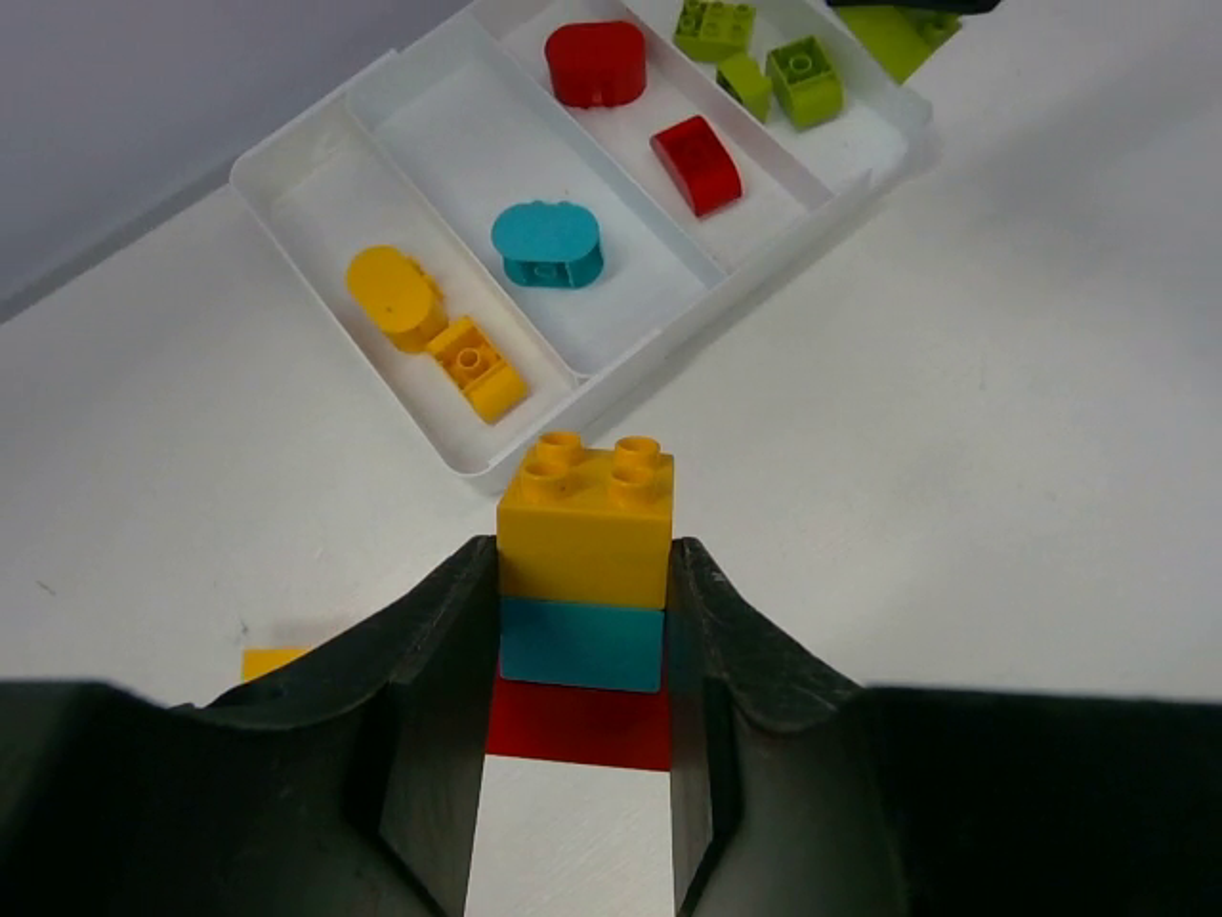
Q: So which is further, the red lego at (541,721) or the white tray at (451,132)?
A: It's the white tray.
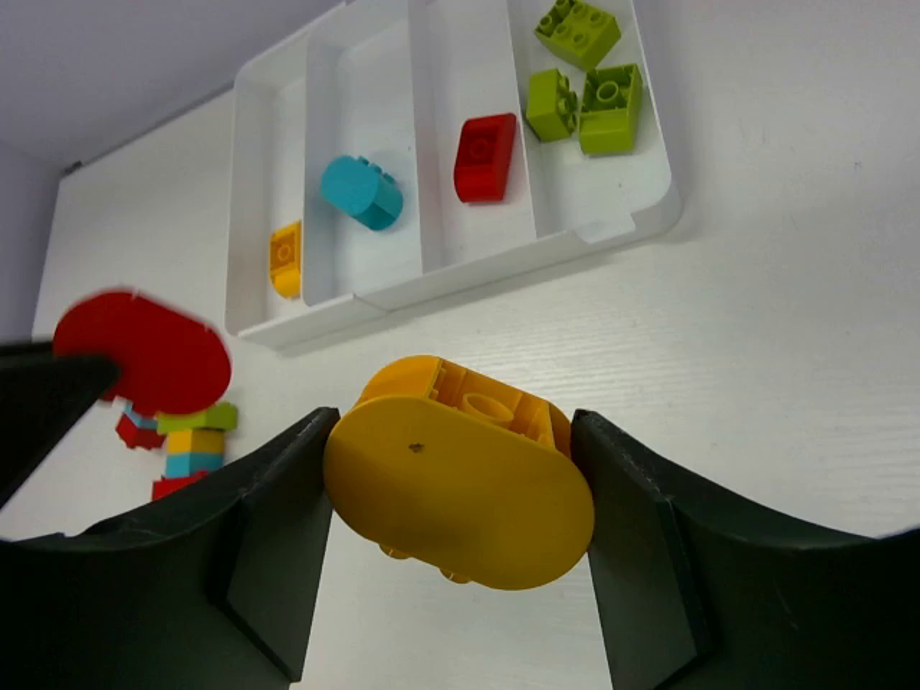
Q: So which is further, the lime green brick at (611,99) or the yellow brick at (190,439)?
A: It's the yellow brick.
